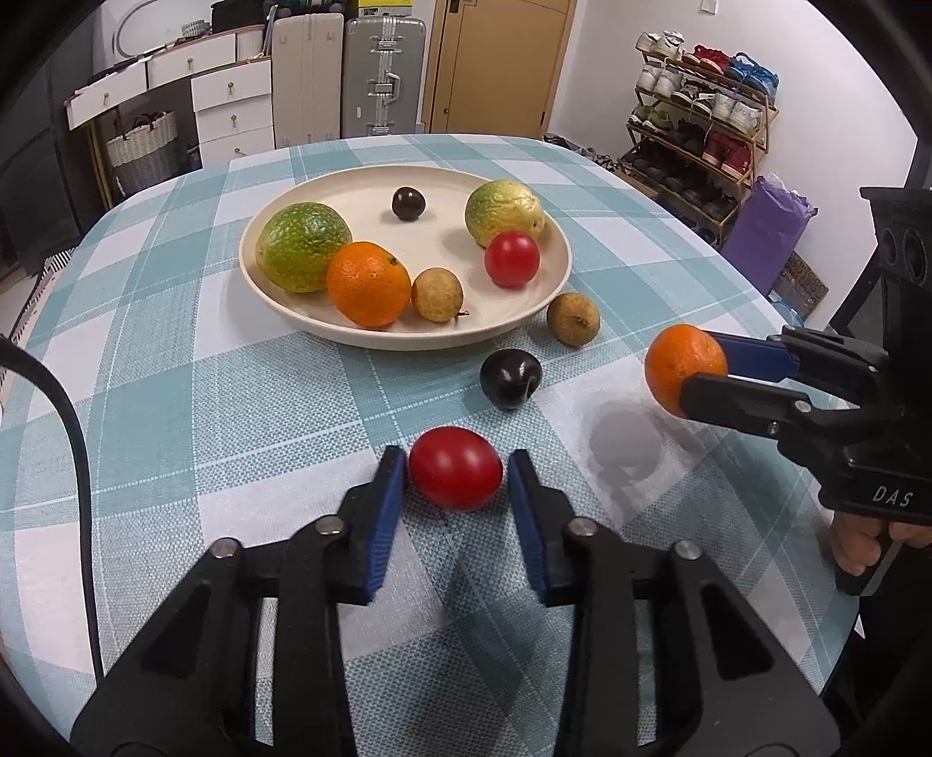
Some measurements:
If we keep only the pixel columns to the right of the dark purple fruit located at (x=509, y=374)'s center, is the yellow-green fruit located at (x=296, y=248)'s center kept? no
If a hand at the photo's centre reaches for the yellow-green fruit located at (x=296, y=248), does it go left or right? left
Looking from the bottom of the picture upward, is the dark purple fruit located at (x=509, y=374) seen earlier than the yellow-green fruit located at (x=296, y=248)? yes
